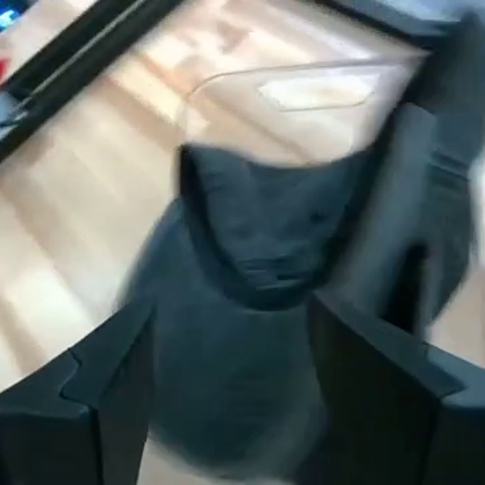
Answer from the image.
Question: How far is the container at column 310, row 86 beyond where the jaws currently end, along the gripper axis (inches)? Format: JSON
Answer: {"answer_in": 12.7}

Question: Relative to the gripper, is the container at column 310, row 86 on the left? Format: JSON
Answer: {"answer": false}

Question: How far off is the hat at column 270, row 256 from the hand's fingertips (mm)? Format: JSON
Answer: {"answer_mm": 166}

